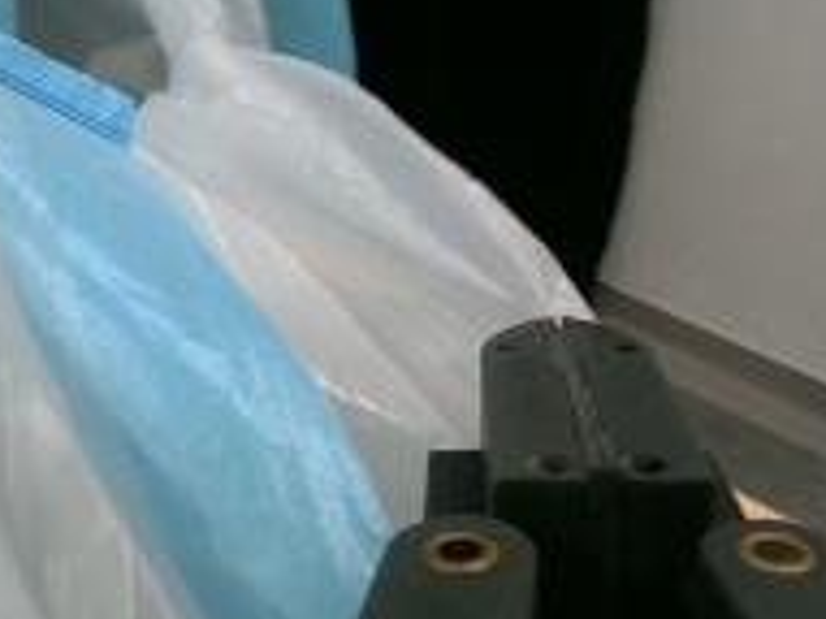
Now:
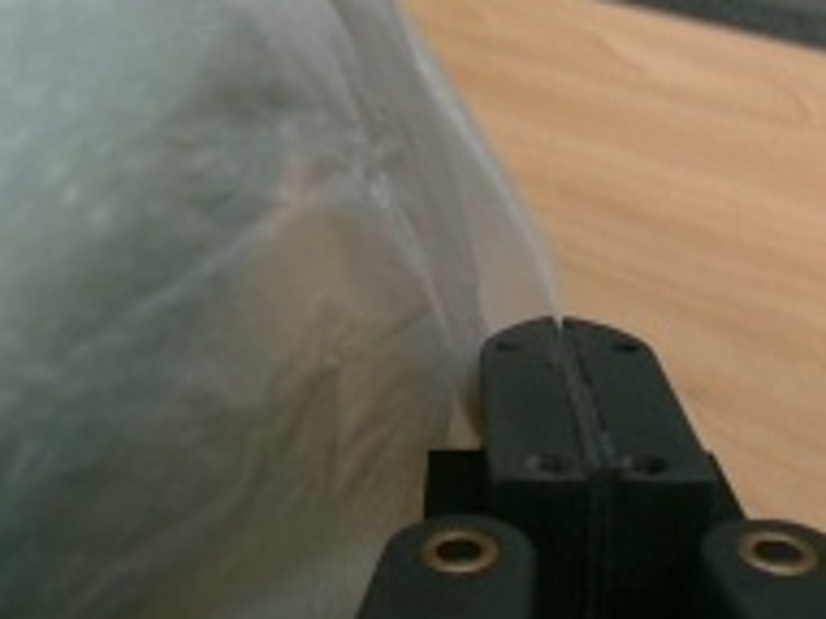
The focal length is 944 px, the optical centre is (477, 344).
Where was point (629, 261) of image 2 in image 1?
out of view
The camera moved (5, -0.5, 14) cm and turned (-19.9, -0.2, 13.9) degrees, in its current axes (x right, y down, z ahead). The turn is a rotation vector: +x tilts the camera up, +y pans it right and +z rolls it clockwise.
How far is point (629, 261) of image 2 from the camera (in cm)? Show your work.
Match in image 1: out of view, so can't triangulate
Depth ≈ 32.1 cm
